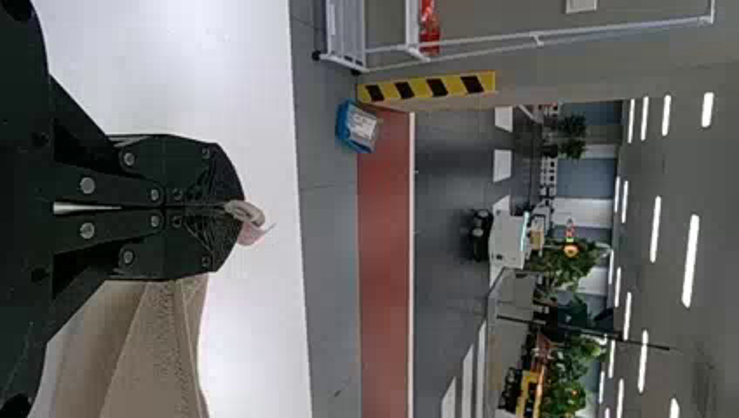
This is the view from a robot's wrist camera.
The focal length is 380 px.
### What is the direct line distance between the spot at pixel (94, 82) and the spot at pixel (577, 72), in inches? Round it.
74

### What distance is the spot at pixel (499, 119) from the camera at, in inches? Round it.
255

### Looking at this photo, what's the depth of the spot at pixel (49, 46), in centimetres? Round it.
30

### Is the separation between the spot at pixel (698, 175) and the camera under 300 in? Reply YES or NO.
YES

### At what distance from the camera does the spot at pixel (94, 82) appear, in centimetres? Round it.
32

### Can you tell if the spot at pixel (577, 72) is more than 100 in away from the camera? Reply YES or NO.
NO

